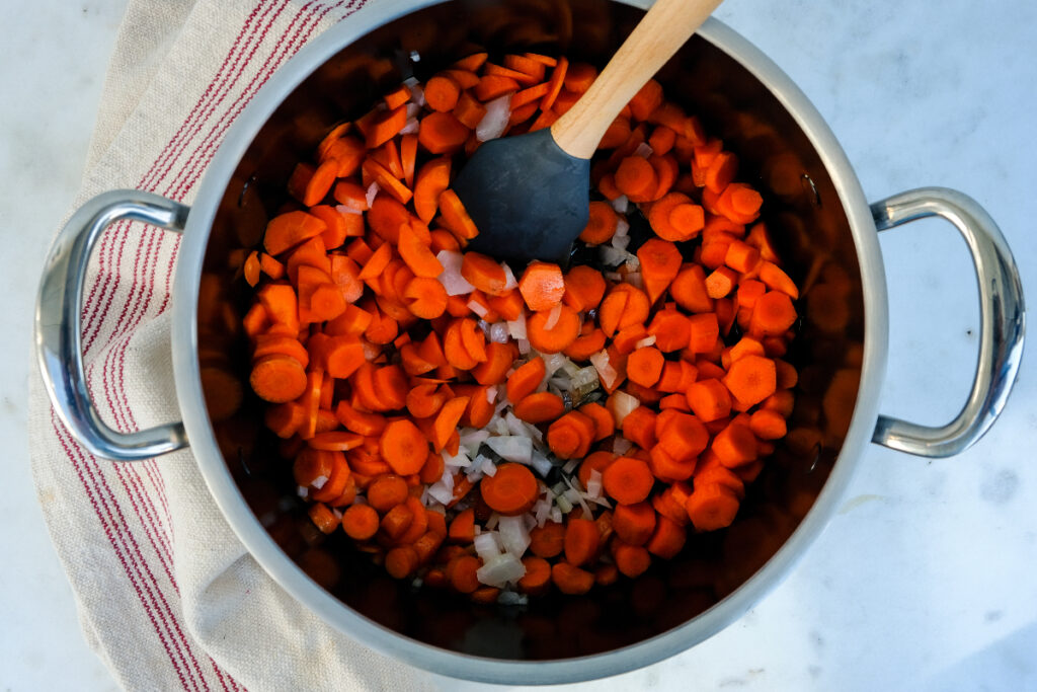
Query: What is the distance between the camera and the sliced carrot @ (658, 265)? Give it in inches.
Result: 20.9 in.
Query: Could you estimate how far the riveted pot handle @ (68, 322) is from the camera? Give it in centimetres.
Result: 43.4 cm.
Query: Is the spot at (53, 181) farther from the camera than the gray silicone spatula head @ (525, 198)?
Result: Yes.
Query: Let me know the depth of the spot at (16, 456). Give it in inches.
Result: 23.2 in.
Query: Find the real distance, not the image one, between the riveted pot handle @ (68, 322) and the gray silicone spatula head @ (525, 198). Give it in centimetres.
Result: 18.0 cm.
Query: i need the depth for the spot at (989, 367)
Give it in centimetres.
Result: 44.8 cm.
